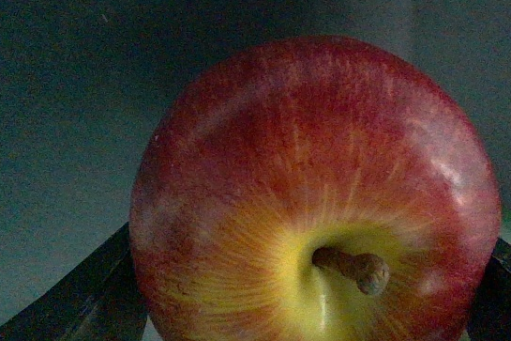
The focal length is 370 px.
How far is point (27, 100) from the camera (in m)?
0.167
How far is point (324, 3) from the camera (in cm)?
18.3
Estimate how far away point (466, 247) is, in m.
0.069
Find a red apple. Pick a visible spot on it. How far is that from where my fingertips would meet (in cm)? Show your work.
Where the fingertips would meet: pixel (300, 218), depth ≈ 10.0 cm
Red apple: pixel (313, 206), depth ≈ 6.3 cm
Forward = object depth - fingertip depth = 6.3 - 10.0 = -3.7 cm
Right of the fingertips ≈ -0.1 cm
Down from the fingertips ≈ -1.0 cm
Total distance = sqrt(forward^2 + right^2 + down^2) = sqrt((-3.7)^2 + (-0.1)^2 + (-1.0)^2) = 3.8 cm
